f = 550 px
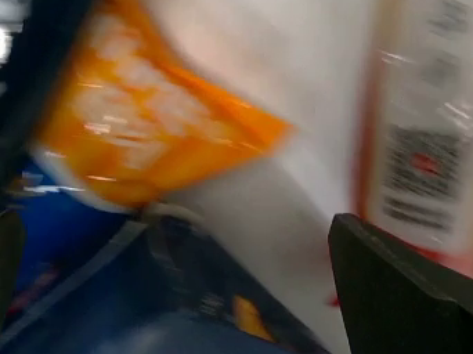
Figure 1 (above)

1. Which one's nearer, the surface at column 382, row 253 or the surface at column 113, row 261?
The surface at column 382, row 253, it seems.
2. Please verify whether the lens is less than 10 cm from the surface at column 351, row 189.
No.
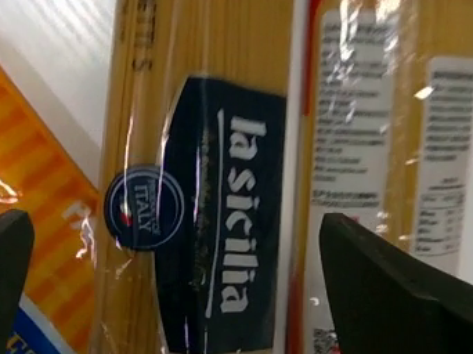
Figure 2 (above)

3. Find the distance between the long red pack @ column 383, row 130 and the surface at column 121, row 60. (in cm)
That's roughly 12.3 cm.
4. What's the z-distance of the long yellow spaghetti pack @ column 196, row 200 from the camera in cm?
Estimated at 19.9 cm.
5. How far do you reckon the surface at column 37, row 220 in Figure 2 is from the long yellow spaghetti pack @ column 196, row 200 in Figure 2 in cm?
The distance is about 6.9 cm.
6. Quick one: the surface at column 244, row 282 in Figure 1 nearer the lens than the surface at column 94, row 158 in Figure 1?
No.
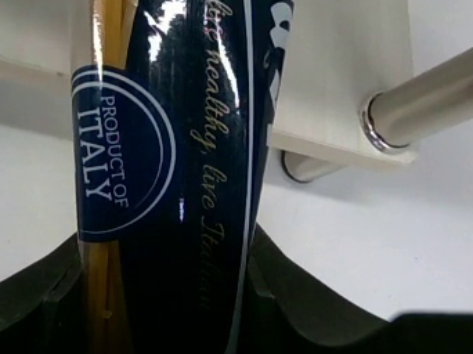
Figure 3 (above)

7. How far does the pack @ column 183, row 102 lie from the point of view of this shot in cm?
It's roughly 9.9 cm from the lens.
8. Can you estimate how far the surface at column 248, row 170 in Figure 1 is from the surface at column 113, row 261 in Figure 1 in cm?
approx 6.1 cm
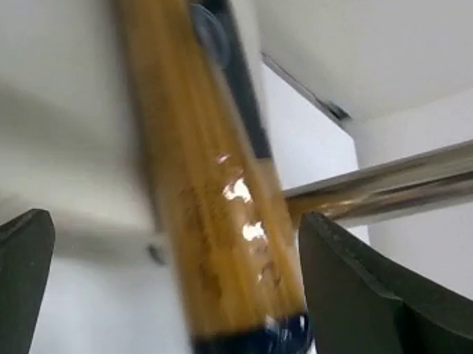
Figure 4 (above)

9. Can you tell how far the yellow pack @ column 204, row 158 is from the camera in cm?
Looks like 19.5 cm.
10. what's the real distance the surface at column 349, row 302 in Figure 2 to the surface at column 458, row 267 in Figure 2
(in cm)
Estimated: 17.8 cm.
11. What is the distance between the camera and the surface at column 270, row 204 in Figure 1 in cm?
Looks like 21.3 cm.
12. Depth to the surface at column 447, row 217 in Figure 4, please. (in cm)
Looks like 57.4 cm.
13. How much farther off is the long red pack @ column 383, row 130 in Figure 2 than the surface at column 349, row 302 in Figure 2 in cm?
Something like 12.5 cm.
